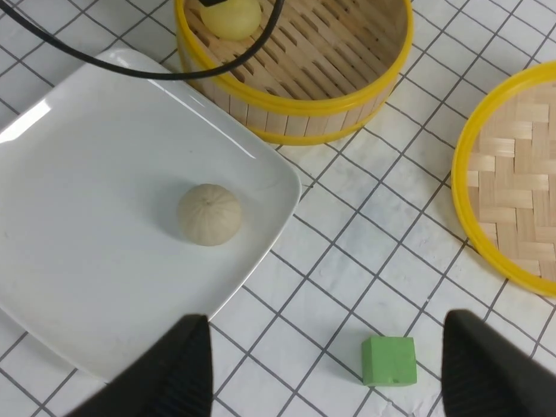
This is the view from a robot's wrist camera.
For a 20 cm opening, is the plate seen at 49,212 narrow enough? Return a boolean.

false

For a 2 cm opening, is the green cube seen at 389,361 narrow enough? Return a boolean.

false

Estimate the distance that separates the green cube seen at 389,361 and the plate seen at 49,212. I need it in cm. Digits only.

30.3

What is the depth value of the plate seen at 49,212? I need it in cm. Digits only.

45.5

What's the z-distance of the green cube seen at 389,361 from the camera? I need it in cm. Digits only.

41.0

